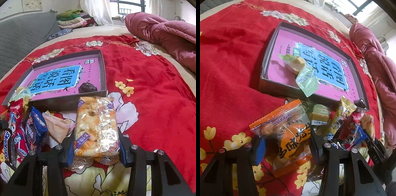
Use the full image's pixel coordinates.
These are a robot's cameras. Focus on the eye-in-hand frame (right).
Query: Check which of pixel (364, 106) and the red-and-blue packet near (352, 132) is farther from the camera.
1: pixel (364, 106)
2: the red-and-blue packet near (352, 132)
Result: 1
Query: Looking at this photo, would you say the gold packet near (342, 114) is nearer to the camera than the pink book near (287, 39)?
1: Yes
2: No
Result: 1
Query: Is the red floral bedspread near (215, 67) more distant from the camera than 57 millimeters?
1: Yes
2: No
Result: 1
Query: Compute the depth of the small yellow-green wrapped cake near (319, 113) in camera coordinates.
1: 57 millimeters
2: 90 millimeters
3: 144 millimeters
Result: 3
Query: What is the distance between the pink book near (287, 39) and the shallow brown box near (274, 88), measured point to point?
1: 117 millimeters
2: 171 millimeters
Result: 2
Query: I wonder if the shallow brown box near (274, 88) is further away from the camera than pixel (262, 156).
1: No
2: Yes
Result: 2
